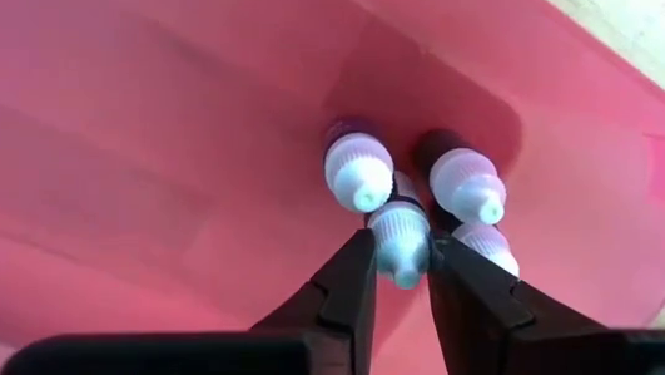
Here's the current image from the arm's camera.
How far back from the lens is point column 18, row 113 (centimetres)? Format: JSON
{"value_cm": 12.9}
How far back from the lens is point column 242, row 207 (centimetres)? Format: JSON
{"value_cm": 14.2}
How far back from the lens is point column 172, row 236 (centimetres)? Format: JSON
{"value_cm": 14.5}
